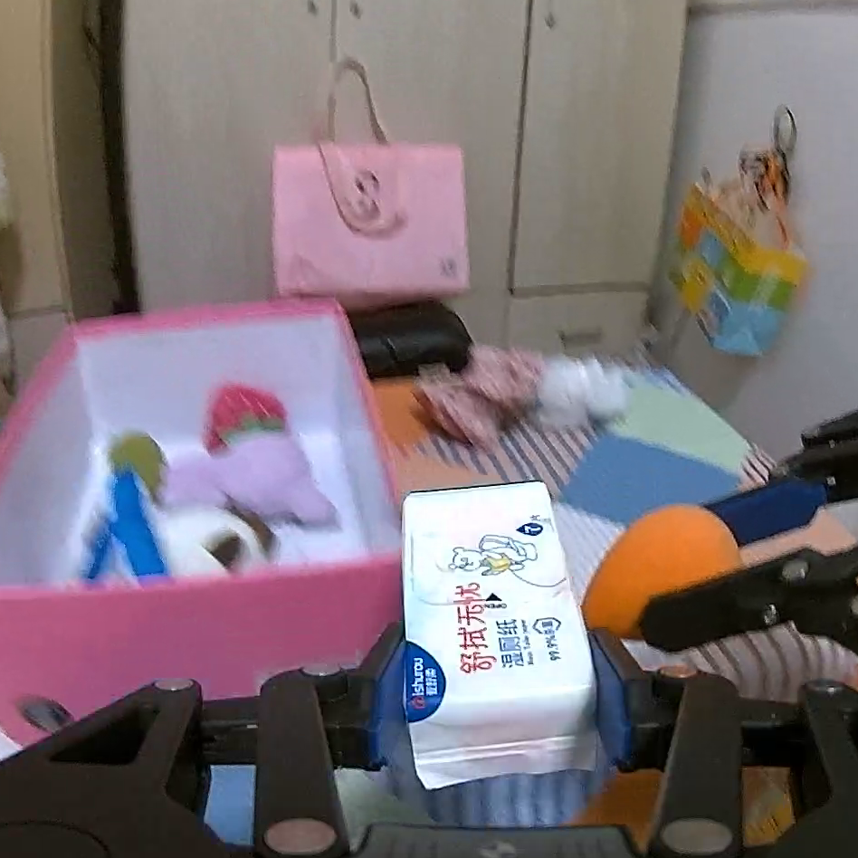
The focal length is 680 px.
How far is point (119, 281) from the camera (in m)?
1.24
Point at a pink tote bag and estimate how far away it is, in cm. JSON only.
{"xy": [367, 221], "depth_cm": 101.1}
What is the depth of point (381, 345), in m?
1.03
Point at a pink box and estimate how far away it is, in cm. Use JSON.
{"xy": [25, 629], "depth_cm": 20.4}
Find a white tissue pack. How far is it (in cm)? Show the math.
Location: (498, 653)
Endpoints: (407, 642), (583, 625)
Size in pixels = √((583 − 407)² + (642 − 625)²) = 177 px
True size ≈ 4.0 cm
Depth = focal length × true size ÷ size in pixels = 680 × 4.0 ÷ 177 = 15.4 cm
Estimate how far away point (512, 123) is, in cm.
111.2
